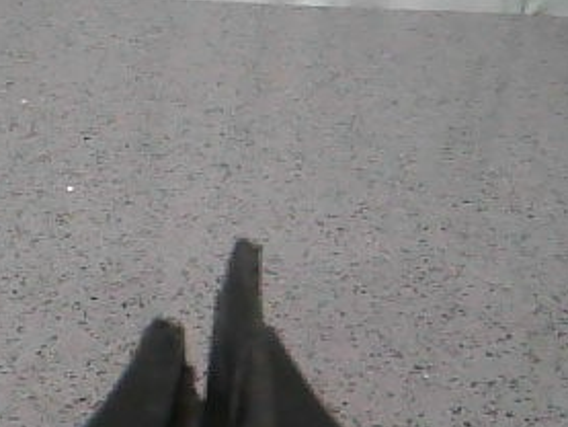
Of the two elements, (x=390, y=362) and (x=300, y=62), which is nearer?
(x=390, y=362)

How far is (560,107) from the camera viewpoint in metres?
0.624

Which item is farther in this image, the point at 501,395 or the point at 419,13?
the point at 419,13

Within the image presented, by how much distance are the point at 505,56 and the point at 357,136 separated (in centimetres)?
17.0

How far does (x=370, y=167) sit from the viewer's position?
0.546 metres

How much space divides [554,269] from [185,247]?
170 millimetres

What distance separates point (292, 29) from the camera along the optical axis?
27.98 inches

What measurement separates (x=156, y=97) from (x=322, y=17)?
0.604 ft

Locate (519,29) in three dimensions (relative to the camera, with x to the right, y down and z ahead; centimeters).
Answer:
(17.0, -13.3, 73.7)

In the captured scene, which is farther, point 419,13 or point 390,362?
point 419,13

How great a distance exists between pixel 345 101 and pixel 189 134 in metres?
0.106

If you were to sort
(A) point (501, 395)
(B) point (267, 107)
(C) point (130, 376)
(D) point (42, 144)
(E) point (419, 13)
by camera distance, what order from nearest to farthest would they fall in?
(C) point (130, 376) → (A) point (501, 395) → (D) point (42, 144) → (B) point (267, 107) → (E) point (419, 13)

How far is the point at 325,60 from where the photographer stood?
66.8 centimetres

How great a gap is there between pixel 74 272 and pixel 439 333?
0.160 m

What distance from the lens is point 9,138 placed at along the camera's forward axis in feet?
1.785

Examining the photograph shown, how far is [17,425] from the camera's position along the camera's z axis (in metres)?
0.362

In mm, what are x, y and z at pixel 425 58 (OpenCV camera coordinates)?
(95, -104, 678)

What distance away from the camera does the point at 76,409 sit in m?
0.371

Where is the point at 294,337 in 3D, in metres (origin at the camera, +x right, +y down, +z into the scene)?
(0.004, 0.051, 0.417)

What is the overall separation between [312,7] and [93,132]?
0.259 meters

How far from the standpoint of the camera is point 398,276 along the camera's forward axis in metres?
0.459

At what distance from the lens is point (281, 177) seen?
528mm

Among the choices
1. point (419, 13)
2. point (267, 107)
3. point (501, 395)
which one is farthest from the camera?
point (419, 13)
